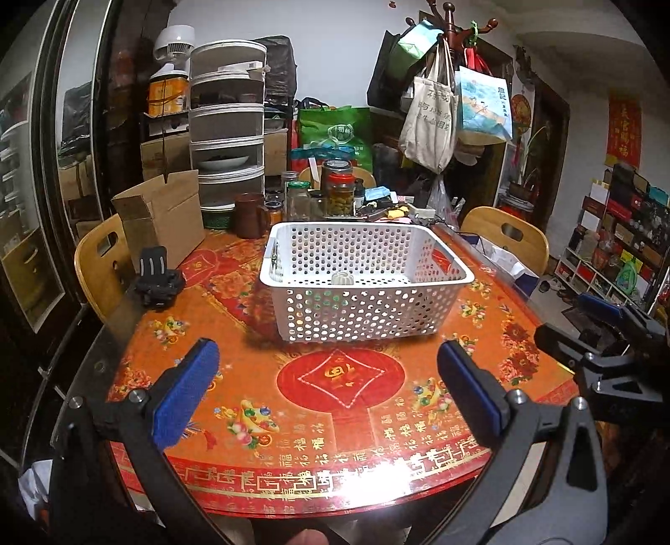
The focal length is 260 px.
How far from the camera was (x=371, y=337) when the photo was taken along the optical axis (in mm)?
386

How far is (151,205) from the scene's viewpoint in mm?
422

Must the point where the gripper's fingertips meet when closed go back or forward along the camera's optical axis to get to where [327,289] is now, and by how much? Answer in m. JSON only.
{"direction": "forward", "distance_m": 0.184}

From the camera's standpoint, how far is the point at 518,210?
5.897ft

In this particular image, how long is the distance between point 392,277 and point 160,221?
51.8 centimetres

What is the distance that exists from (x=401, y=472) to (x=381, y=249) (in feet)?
1.36

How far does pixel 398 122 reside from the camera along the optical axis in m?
1.40

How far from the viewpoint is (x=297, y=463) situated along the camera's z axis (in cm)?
22.7

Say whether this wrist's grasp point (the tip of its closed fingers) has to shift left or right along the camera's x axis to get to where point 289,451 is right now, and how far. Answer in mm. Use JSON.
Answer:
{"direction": "left", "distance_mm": 45}

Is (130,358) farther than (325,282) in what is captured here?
No

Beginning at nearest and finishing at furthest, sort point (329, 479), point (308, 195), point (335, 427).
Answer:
point (329, 479), point (335, 427), point (308, 195)

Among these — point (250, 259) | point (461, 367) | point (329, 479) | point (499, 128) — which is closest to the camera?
point (461, 367)

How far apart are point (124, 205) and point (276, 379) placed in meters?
0.47

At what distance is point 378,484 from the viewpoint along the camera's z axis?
0.675 ft

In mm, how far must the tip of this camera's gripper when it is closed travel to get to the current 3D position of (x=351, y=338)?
265

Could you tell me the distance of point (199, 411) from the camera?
26.7 centimetres

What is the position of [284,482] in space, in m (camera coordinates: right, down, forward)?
(-0.048, 0.236, 0.204)

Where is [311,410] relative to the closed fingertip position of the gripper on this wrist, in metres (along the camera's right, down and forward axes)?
(-0.021, 0.150, 0.162)

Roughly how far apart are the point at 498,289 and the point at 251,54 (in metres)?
0.93

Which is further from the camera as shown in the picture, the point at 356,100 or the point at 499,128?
the point at 356,100

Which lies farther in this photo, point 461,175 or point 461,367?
point 461,175

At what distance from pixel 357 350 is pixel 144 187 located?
624 millimetres

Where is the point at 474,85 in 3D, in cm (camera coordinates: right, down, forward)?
(60.4, -74.7, 74.1)

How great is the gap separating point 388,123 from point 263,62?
99.8 cm

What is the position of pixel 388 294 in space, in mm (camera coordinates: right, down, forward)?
(78, 36, 327)

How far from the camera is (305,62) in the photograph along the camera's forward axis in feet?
3.94

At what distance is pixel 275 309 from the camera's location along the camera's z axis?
1.126 feet
